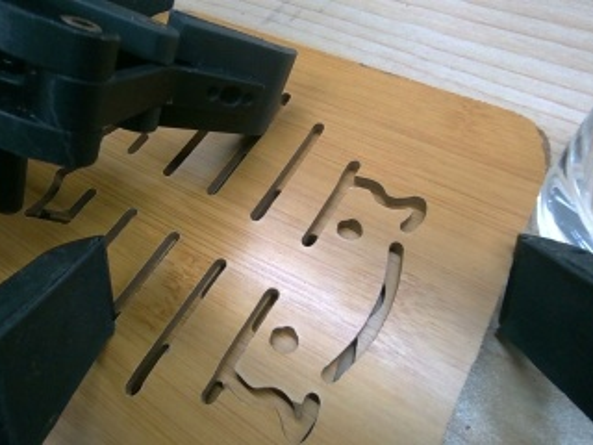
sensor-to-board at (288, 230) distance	104 millimeters
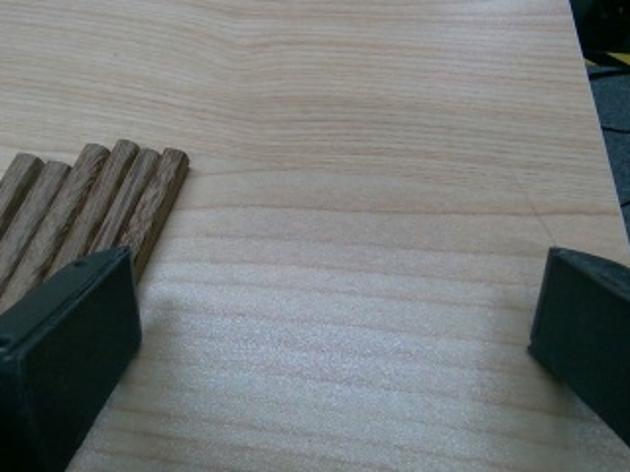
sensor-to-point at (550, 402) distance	94 millimeters
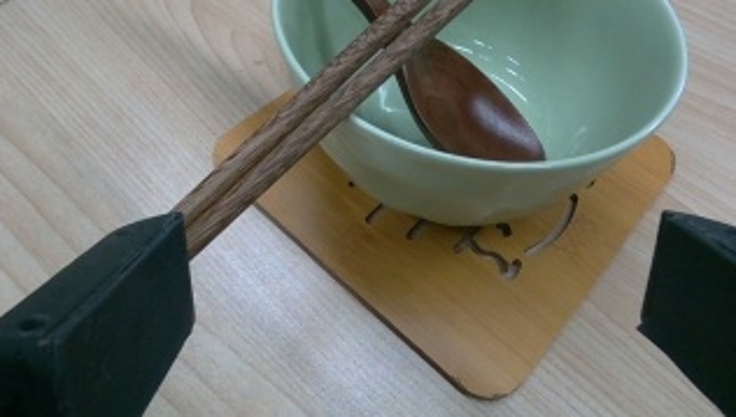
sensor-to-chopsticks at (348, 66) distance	126 millimeters
